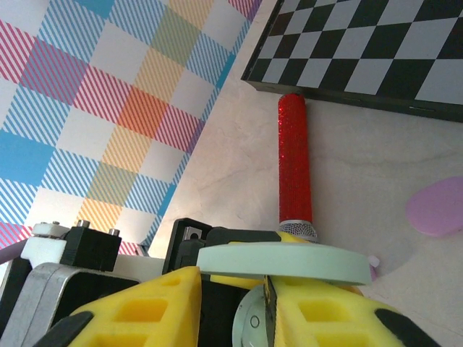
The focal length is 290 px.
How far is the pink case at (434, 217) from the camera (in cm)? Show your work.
Real size ≈ 4.4 cm
Edge pixels: (434, 183), (434, 236)
Size in pixels = 236 - 183 = 53 px
Depth = focal length · real size / size in pixels = 290 · 4.4 / 53 = 24.1 cm
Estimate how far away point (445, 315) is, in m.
0.23
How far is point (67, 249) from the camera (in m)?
0.12
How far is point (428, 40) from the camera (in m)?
0.27
